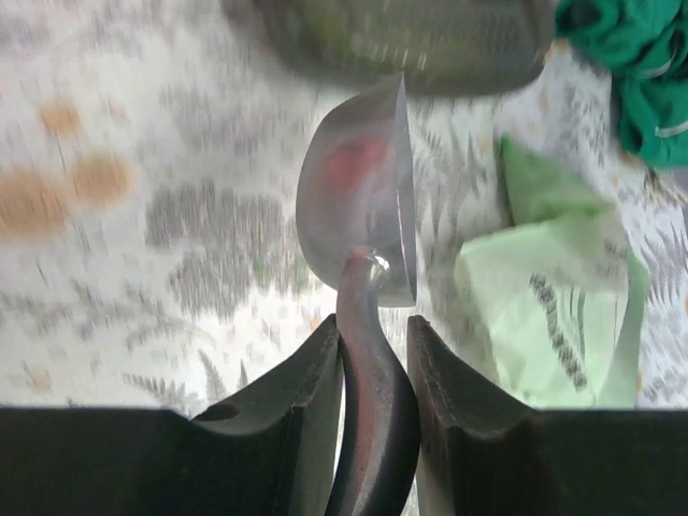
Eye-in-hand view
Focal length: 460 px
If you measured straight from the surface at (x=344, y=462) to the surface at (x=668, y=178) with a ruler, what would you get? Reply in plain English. Around 0.673 m, point to point.
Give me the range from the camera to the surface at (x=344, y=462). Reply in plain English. 0.102 m, roughly.
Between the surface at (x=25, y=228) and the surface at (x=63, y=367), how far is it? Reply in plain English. They're about 0.078 m apart.
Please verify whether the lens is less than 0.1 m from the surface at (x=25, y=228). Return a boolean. False
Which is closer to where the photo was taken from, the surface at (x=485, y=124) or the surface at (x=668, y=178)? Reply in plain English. The surface at (x=485, y=124) is in front.
